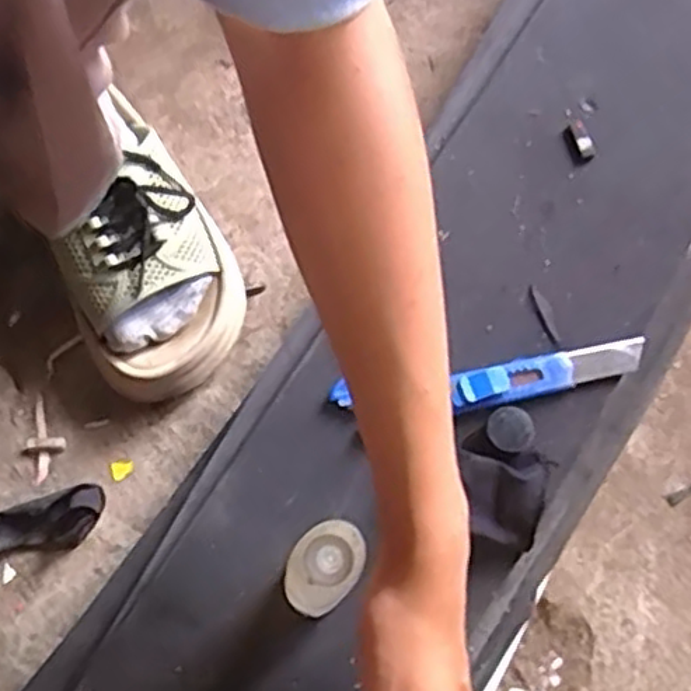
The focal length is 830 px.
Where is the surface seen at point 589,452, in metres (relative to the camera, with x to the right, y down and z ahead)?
(0.141, 0.062, 0.481)

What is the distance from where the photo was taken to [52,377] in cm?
52.1

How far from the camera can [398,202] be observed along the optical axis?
30.5 cm

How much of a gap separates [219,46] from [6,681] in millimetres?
446

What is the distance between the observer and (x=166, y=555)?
0.435 meters

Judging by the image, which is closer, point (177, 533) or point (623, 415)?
point (177, 533)

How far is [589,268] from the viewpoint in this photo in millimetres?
496

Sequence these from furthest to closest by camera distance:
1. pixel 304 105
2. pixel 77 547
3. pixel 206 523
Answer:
pixel 77 547 > pixel 206 523 > pixel 304 105

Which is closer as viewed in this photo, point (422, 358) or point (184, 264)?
point (422, 358)

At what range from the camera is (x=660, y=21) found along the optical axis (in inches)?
21.87

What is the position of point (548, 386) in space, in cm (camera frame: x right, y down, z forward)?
(11.3, 2.3, 46.4)

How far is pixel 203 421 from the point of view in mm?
513

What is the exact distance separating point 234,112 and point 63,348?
8.24 inches

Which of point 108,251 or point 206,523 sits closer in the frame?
point 206,523

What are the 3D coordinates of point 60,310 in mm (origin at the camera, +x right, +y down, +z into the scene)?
(-185, -23, 536)

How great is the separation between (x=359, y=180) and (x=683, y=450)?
0.330 m

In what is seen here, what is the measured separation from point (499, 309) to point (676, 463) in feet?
0.510

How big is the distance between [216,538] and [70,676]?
100 millimetres

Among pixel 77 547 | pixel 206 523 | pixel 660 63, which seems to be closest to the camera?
pixel 206 523

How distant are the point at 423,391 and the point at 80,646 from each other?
0.247 m

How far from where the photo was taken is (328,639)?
1.367 feet

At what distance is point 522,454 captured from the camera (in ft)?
1.444

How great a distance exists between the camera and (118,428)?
0.508 metres
